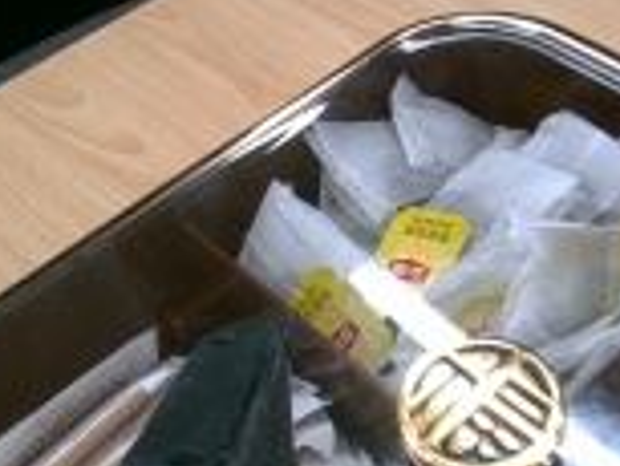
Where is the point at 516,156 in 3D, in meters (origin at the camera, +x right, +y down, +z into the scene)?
(0.062, -0.023, 0.262)

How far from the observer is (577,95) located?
27.6 cm

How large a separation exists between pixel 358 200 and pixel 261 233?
31 mm

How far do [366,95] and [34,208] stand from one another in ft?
0.479

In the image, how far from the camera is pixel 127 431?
236mm

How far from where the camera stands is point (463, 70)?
11.63 inches

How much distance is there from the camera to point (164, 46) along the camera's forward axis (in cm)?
41.6

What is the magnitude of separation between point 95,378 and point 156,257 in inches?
1.64

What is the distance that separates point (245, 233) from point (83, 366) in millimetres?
61

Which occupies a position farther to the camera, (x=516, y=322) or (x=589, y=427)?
(x=516, y=322)

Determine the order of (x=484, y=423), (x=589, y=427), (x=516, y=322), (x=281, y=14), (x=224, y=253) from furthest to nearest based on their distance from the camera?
(x=281, y=14)
(x=224, y=253)
(x=516, y=322)
(x=589, y=427)
(x=484, y=423)

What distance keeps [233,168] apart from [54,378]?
3.07 inches

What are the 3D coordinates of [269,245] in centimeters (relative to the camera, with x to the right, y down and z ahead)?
(-1.1, 0.4, 26.3)

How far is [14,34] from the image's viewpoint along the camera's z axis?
115.7 centimetres

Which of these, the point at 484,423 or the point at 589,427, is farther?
the point at 589,427

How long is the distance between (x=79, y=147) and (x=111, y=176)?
0.082 ft

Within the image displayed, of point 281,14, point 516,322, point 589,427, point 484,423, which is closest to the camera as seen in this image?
point 484,423

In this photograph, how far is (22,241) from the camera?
345 mm

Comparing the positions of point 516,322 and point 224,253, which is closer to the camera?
point 516,322

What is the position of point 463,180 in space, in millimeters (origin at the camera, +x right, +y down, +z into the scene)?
(46, -15, 262)

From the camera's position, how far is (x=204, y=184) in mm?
263

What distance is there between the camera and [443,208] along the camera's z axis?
25.5cm

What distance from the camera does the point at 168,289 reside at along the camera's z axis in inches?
10.49
